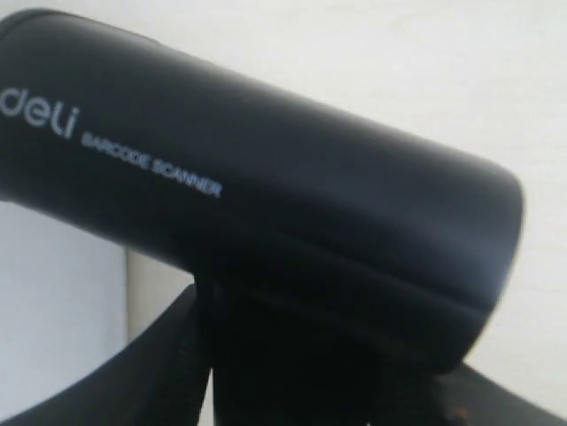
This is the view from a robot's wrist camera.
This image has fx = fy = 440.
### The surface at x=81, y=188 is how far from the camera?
About 73 millimeters.

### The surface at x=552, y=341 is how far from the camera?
About 178 millimeters.

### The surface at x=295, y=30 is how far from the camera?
About 192 millimeters.

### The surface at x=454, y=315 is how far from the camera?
About 68 millimeters.

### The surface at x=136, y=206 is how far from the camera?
About 72 millimeters.

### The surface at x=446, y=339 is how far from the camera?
About 69 millimeters.

